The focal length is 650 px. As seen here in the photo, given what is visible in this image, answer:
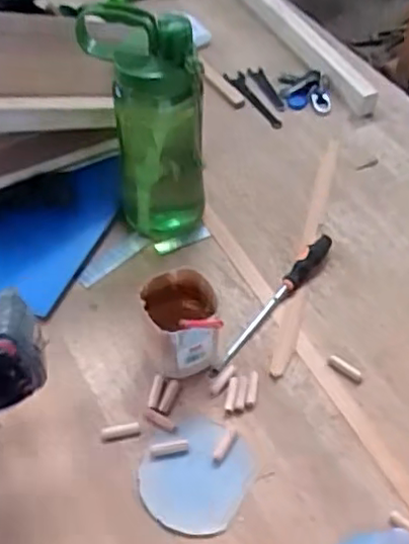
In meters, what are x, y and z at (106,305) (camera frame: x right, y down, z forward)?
(-0.115, 0.040, 0.758)

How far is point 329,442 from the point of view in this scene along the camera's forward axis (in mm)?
663

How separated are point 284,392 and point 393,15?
2228 mm

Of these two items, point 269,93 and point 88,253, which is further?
point 269,93

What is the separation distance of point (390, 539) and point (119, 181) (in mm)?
500

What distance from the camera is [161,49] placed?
0.68 metres

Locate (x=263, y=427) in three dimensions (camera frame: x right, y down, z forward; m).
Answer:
(0.061, 0.161, 0.671)

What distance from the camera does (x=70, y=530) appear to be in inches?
23.17

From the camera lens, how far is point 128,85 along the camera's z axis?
0.68m

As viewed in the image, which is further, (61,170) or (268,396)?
(61,170)

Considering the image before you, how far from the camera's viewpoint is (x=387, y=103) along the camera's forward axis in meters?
1.01

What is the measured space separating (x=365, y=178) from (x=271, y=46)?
0.29 metres

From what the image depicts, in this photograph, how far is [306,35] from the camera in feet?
3.37

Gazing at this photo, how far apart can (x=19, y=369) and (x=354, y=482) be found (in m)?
0.35

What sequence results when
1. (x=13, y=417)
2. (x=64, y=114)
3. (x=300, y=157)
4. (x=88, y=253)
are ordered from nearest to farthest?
(x=13, y=417) < (x=64, y=114) < (x=88, y=253) < (x=300, y=157)

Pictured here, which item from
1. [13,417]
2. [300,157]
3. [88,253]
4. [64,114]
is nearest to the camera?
[13,417]

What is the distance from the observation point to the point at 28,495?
1.985 ft

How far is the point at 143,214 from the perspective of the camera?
2.707 feet

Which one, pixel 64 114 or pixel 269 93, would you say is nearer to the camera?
pixel 64 114

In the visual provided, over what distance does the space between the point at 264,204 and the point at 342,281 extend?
0.15 meters

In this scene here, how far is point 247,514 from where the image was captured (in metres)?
0.61

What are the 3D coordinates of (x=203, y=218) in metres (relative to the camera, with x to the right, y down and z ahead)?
(-0.001, -0.068, 0.848)

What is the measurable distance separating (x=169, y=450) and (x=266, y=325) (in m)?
0.19
